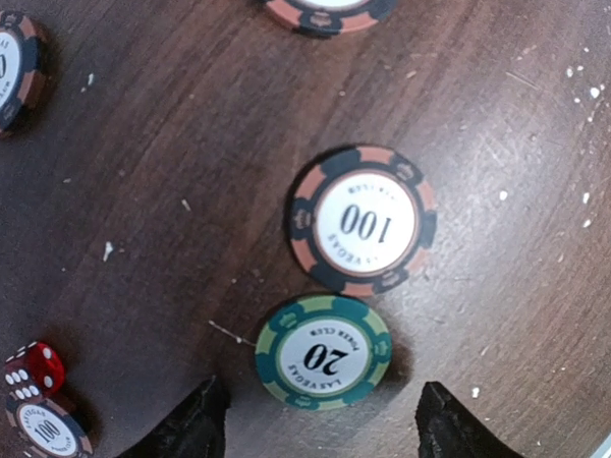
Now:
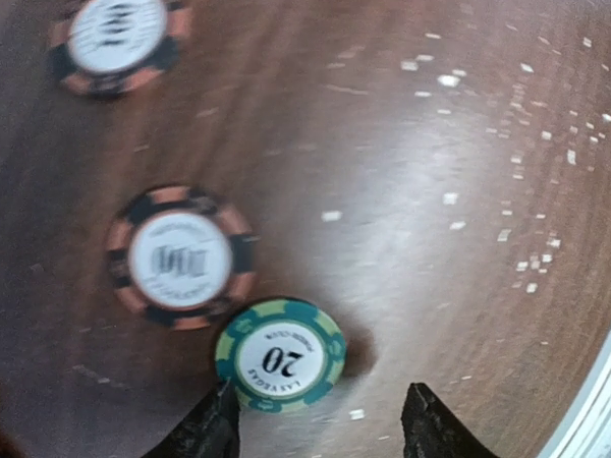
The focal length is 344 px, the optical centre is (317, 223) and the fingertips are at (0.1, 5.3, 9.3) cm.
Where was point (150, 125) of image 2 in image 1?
[351, 73]
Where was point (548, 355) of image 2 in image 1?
out of view
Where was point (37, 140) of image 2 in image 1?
[216, 61]
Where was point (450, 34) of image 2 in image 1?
[596, 50]
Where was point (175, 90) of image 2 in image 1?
[383, 43]
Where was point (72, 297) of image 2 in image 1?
[232, 242]
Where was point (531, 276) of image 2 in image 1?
out of view
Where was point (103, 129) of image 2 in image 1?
[300, 65]
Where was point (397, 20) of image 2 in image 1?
[561, 28]
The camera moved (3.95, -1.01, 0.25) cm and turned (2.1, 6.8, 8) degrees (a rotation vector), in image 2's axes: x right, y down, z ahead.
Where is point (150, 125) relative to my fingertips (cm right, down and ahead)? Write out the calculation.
Match in image 1: (351, 73)
Lens distortion: too large to triangulate
Depth ≈ 8.3 cm
Right of the camera ≈ -4.5 cm
Down from the camera ≈ -2.7 cm
From the fingertips = (right, down, depth) - fingertips = (-4.5, -2.7, 8.3) - (0.1, 5.3, 9.3) = (-4.6, -8.0, -1.0) cm
Between the fingers? no
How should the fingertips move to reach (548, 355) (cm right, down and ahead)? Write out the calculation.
Match in image 1: out of view, so can't triangulate
Depth ≈ 13.6 cm
Right of the camera ≈ 11.5 cm
Down from the camera ≈ 6.6 cm
From the fingertips = (right, down, depth) - fingertips = (11.5, 6.6, 13.6) - (0.1, 5.3, 9.3) = (11.4, 1.3, 4.3) cm
Between the fingers? no
